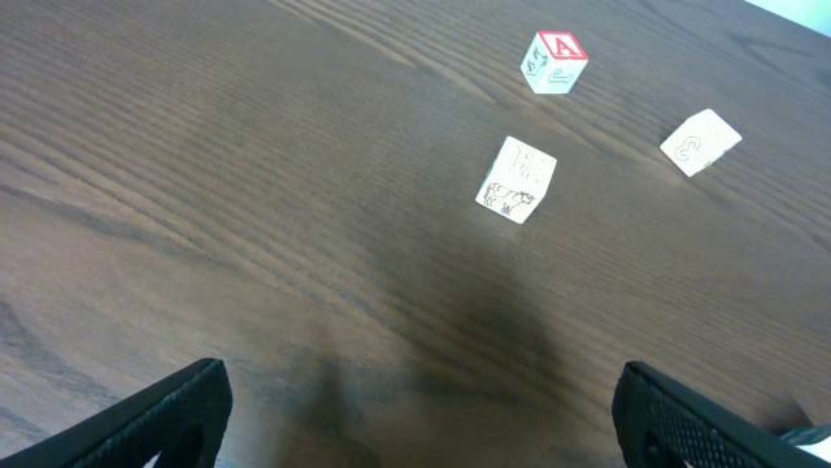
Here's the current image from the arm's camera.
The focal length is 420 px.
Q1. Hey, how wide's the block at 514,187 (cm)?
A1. 3 cm

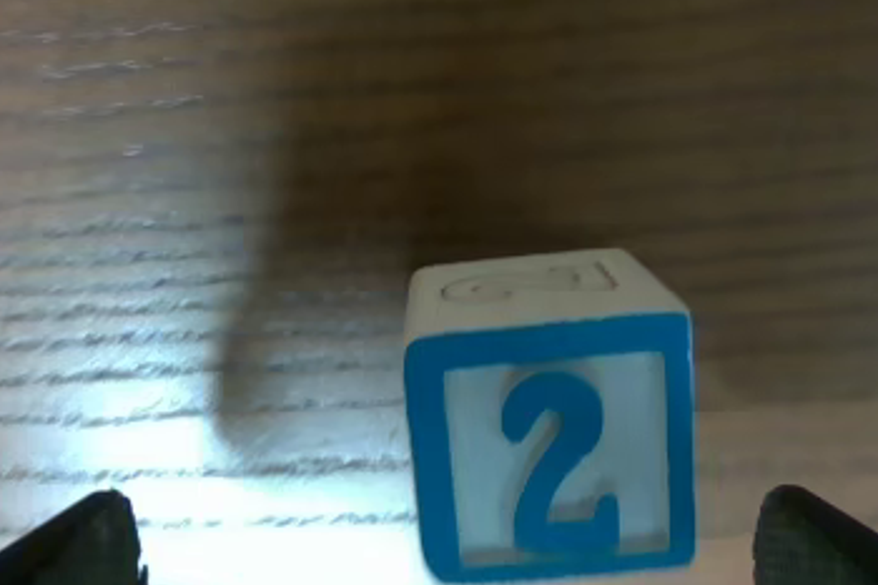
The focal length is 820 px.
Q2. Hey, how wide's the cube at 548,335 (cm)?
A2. 3 cm

